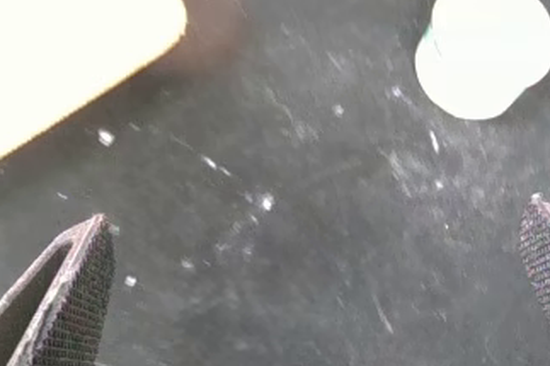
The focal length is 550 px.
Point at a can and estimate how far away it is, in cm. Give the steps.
Position in the image: (484, 48)
Opposite edges: (428, 27), (545, 72)
Apparent size = sqrt((545 - 428)**2 + (72 - 27)**2) = 125 px
True size ~ 6.4 cm
Distance = focal length * true size / apparent size = 550 * 6.4 / 125 = 28.2 cm
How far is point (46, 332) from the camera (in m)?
0.09
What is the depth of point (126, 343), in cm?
25.9
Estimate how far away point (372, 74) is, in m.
0.31
